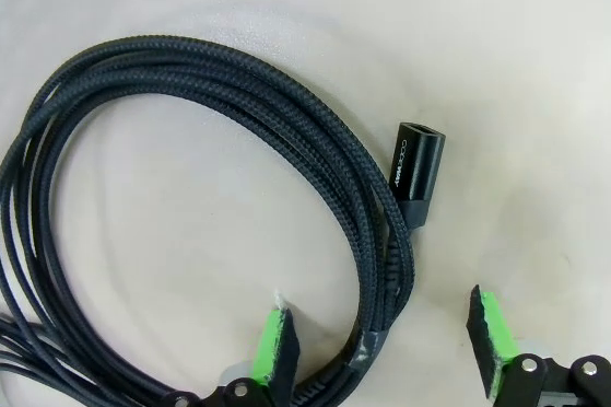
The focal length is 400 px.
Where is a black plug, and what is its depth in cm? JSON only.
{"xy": [420, 164], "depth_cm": 11.8}
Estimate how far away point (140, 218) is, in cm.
14.1
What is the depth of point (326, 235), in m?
0.141
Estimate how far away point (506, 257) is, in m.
0.142
